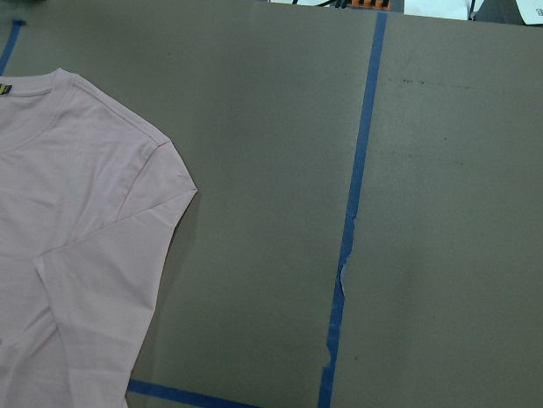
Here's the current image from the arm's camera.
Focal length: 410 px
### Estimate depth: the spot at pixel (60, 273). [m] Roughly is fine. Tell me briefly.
Seen from the camera, the spot at pixel (60, 273) lies at a depth of 0.38 metres.

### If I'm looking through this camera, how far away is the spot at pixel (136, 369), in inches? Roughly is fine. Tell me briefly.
From the viewpoint of this photo, the spot at pixel (136, 369) is 14 inches away.

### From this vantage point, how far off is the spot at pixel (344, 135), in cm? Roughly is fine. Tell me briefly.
The range from the camera to the spot at pixel (344, 135) is 39 centimetres.

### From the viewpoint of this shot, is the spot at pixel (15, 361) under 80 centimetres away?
Yes.

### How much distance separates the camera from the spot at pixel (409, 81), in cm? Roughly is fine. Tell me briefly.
Along the camera's viewing axis, the spot at pixel (409, 81) is 40 centimetres out.

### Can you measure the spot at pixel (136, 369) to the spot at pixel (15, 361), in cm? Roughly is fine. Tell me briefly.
The distance from the spot at pixel (136, 369) to the spot at pixel (15, 361) is 11 centimetres.

